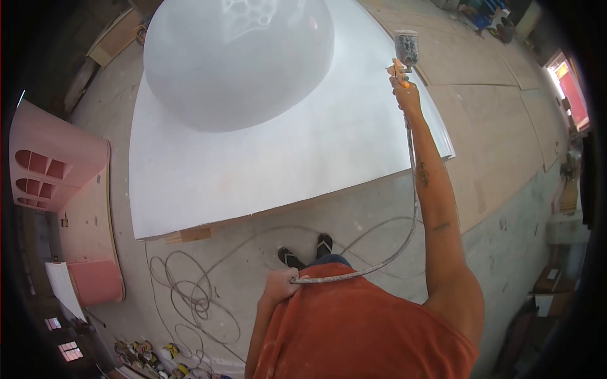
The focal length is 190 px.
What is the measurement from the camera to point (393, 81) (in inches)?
17.62

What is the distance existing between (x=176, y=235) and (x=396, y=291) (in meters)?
1.606

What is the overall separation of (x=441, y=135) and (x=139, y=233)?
147.8 centimetres

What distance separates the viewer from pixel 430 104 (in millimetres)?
705

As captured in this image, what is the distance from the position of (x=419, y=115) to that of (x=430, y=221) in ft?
0.834

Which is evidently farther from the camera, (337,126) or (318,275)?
(337,126)

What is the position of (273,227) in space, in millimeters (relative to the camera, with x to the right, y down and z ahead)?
(-201, 346, 1418)

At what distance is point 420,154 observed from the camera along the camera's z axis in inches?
15.04

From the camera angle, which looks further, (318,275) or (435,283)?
(318,275)

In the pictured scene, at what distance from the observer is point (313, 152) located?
0.644m

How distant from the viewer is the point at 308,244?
1.374 meters

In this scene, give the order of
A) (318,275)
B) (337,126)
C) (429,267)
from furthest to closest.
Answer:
(337,126) → (318,275) → (429,267)

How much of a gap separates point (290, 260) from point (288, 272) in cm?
94.9

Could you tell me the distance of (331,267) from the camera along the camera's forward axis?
0.593 m

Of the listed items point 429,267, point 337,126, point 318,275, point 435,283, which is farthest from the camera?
point 337,126

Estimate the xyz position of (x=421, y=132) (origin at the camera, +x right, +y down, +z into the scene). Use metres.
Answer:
(0.287, -0.116, 0.387)

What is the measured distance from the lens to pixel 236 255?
1.441 m

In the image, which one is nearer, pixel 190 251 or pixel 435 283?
pixel 435 283

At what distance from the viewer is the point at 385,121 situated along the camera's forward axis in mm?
652

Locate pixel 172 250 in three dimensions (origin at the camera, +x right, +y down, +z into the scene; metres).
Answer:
(-1.228, 0.659, 1.475)

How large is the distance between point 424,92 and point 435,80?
1.350 m

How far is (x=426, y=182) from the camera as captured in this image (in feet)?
1.168

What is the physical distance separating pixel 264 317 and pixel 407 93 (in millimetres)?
686
